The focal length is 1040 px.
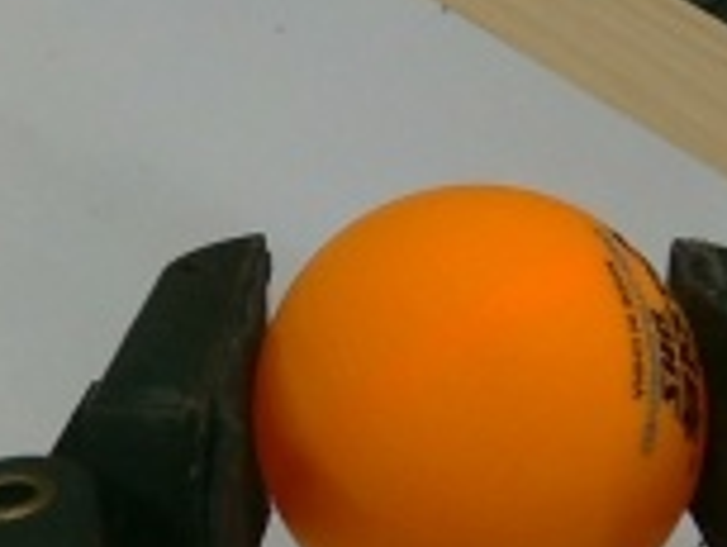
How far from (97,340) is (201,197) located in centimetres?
5.5

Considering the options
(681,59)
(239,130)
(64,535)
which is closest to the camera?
(64,535)

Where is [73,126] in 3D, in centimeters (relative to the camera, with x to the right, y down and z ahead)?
(-8.7, -4.5, 31.3)

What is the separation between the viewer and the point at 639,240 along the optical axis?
1.048 ft

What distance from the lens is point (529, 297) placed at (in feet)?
0.227

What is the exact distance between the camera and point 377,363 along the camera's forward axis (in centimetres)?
6.8

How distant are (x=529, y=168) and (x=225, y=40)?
108mm

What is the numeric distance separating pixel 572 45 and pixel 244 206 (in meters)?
0.158

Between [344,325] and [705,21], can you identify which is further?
[705,21]

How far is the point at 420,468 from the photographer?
0.220ft

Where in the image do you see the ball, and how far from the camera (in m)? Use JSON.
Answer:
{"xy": [477, 406], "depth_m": 0.066}

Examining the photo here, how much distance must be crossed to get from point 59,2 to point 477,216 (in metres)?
0.298

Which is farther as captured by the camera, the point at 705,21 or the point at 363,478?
the point at 705,21

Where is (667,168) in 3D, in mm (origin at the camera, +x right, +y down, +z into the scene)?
(99, -34, 335)

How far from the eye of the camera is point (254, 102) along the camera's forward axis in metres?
0.328

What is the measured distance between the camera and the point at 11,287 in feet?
0.924

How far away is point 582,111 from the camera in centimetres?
34.4

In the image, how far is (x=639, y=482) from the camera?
6.9 cm
